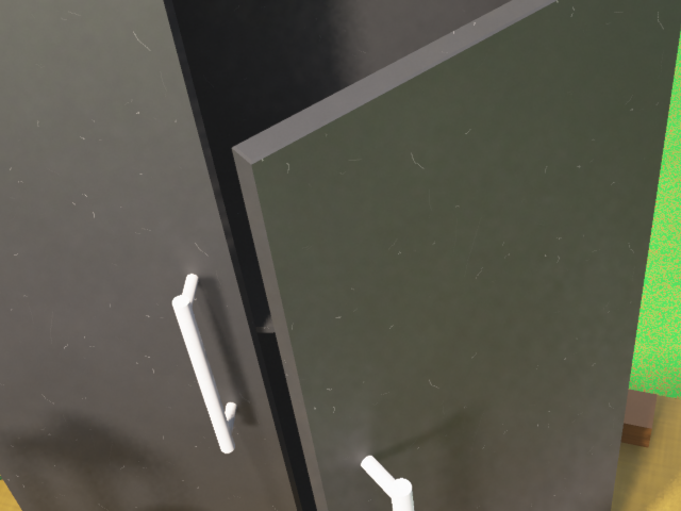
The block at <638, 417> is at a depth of ninety-three centimetres.
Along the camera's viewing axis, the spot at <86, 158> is fifty-nine centimetres out.
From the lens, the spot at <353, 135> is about forty centimetres away.
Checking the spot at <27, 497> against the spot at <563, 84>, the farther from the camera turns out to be the spot at <27, 497>.
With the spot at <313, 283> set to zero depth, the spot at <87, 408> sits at thirty-three centimetres.
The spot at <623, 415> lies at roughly seventy-two centimetres from the camera.
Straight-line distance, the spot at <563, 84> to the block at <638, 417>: fifty-five centimetres.
